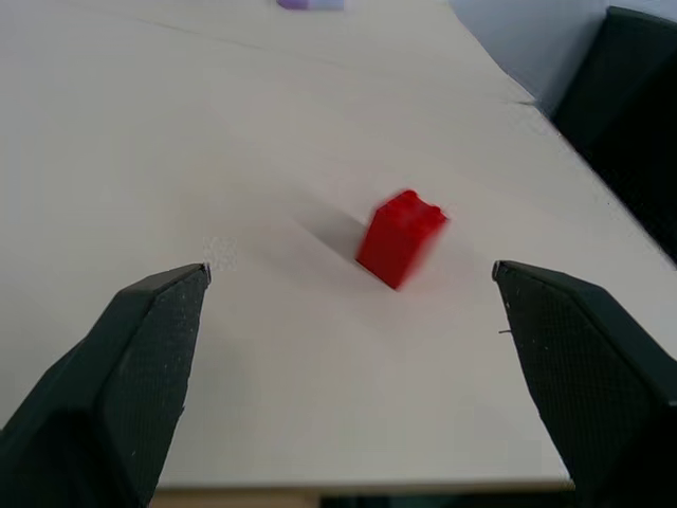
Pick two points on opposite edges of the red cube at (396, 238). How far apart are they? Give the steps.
True span: about 4.7 cm
Endpoints: (372, 274), (422, 200)
Span in the image = sqrt((422 - 372)^2 + (274 - 200)^2) = 89 px
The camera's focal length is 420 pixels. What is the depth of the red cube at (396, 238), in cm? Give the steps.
Distance = focal length * true span / span in the image = 420 * 4.7 / 89 = 22.2 cm
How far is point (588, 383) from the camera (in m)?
0.07
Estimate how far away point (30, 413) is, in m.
0.06
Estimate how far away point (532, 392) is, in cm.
8.5
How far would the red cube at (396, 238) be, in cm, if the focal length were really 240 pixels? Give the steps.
Distance = focal length * true span / span in the image = 240 * 4.7 / 89 = 12.7 cm
